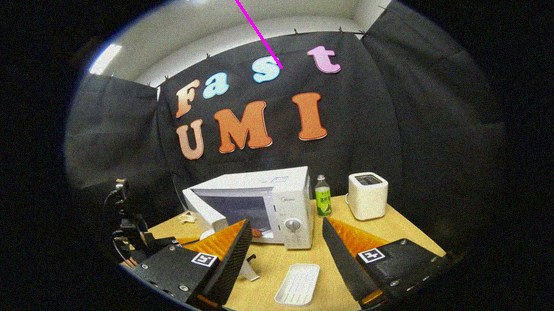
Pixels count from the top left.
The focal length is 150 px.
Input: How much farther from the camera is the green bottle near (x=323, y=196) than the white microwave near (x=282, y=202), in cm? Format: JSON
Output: {"value_cm": 20}
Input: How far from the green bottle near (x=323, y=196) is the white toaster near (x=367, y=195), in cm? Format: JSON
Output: {"value_cm": 18}
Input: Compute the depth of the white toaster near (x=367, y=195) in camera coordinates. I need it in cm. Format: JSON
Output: {"value_cm": 42}
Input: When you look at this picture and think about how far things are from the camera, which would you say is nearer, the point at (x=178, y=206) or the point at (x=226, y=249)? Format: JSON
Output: {"value": "point at (x=226, y=249)"}
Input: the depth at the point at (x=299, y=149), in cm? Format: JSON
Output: {"value_cm": 87}
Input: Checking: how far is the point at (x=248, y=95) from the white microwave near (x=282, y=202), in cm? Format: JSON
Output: {"value_cm": 84}
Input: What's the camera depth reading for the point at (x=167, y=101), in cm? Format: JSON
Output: {"value_cm": 91}
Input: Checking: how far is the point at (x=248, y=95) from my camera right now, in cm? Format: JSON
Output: {"value_cm": 91}
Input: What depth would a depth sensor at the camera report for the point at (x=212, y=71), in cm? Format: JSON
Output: {"value_cm": 89}
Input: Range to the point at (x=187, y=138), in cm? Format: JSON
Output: {"value_cm": 95}
